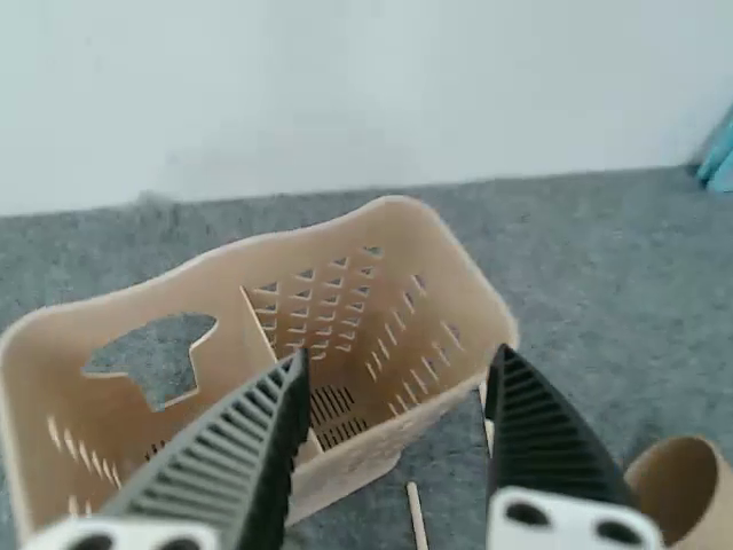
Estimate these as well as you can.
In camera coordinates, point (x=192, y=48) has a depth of 29.3 cm.
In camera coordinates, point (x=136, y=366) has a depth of 30.5 cm.
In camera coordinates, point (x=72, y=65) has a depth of 28.3 cm.
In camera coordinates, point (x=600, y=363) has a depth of 35.9 cm.
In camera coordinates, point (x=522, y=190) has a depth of 44.3 cm.
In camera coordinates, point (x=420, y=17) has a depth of 31.2 cm.
